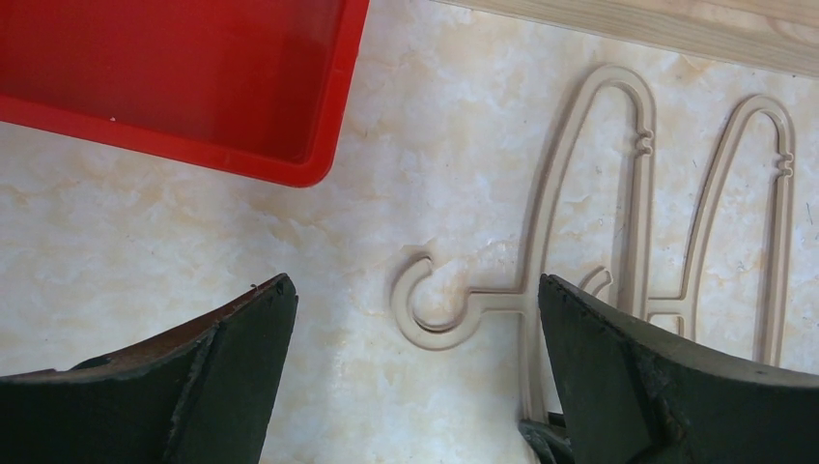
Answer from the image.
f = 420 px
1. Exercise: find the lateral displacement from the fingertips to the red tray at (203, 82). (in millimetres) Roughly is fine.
Estimate: 156 mm to the left.
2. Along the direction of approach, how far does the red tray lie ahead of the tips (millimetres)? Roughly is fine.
197 mm in the pointing direction.
